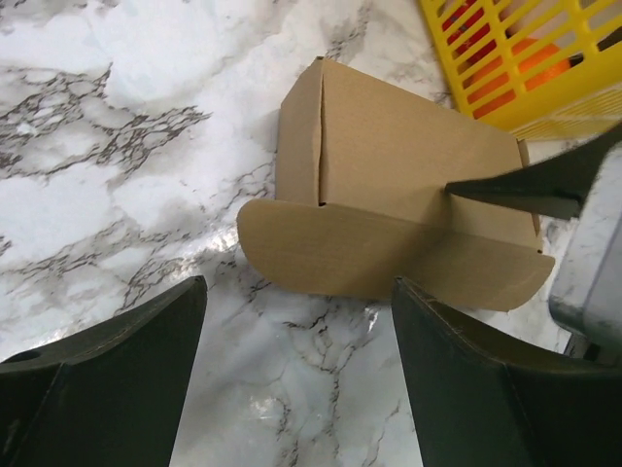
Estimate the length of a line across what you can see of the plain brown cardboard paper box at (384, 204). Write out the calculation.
Actual size ≈ 20.1 cm
Edge pixels: (276, 161), (550, 271)
Size in the image = √((550 − 276)² + (271 − 161)²) = 295 px
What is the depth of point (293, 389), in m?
0.21
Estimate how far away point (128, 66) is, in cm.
21.5
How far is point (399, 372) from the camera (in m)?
0.25
